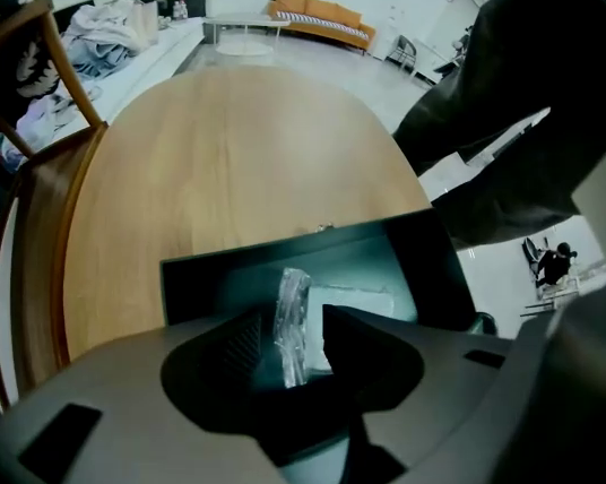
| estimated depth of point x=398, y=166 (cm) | 25 |
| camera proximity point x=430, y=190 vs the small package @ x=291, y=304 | small package @ x=291, y=304 |
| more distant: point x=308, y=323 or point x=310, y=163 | point x=310, y=163 |
